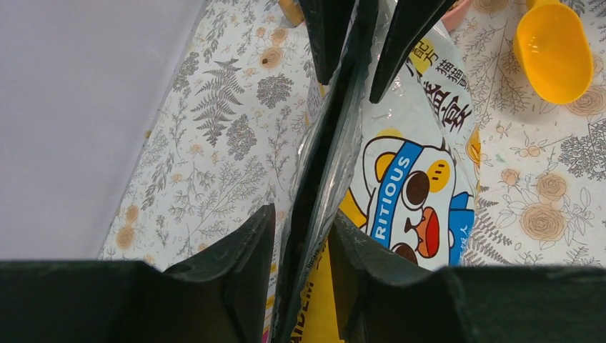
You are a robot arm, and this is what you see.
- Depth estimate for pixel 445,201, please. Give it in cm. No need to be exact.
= 22
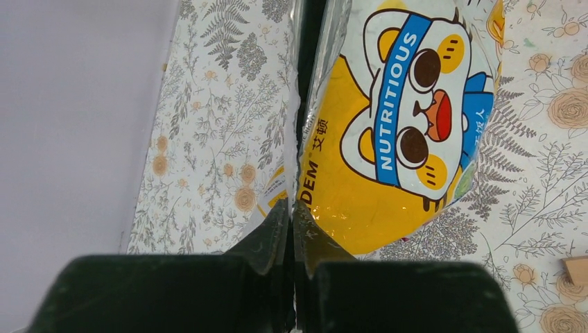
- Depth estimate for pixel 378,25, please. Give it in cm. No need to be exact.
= 16
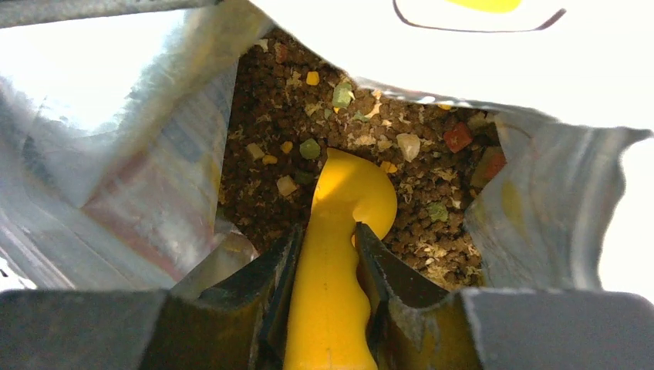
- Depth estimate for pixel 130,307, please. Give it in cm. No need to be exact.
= 3
